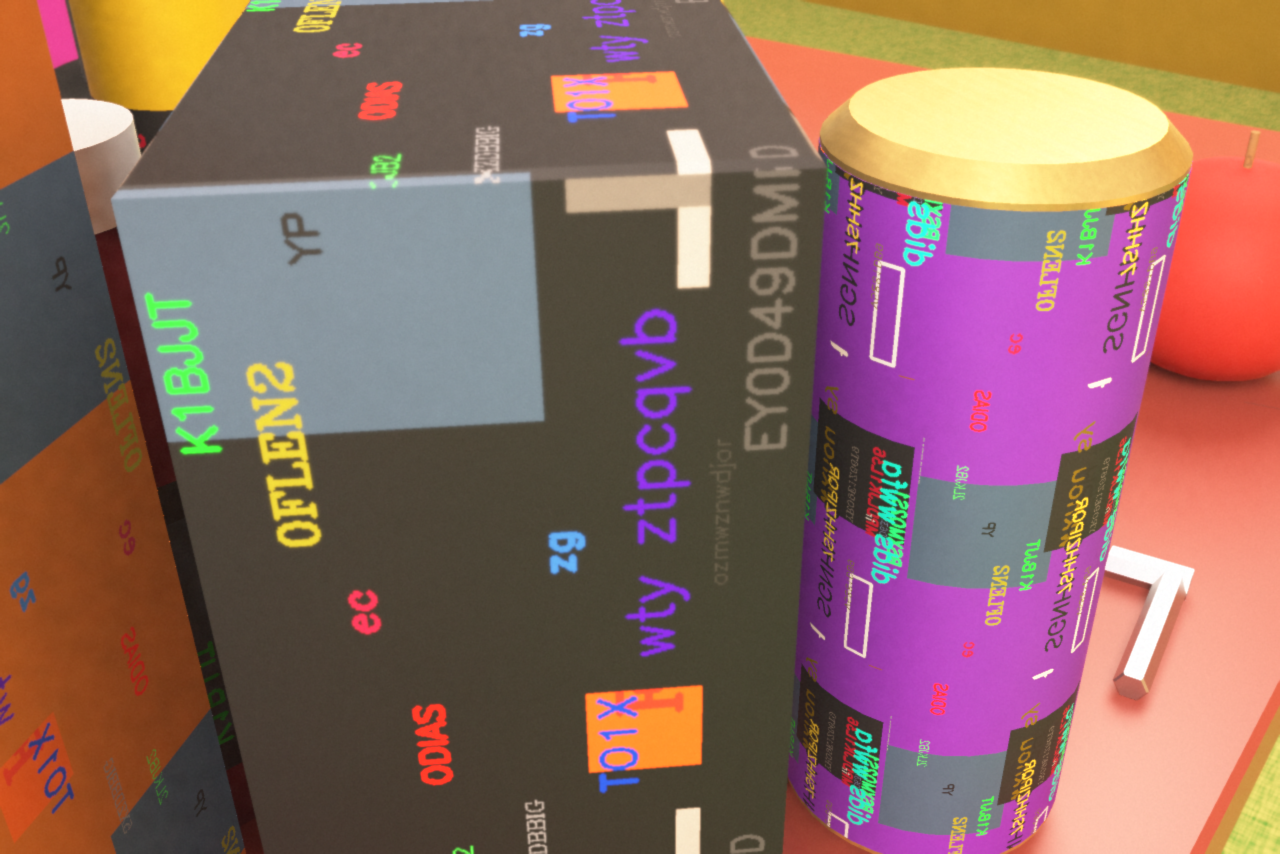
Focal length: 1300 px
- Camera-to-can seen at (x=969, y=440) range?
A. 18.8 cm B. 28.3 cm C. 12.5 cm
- A. 18.8 cm
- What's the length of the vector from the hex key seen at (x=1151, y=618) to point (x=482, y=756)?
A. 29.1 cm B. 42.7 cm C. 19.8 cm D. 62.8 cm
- C. 19.8 cm
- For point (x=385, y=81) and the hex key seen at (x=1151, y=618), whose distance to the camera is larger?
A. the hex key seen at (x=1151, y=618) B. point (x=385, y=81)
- A. the hex key seen at (x=1151, y=618)
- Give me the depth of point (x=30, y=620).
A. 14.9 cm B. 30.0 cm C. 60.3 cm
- A. 14.9 cm
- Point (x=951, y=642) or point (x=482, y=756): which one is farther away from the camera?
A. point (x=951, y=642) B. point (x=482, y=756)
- A. point (x=951, y=642)
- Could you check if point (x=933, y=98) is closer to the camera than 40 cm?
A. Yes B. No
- A. Yes
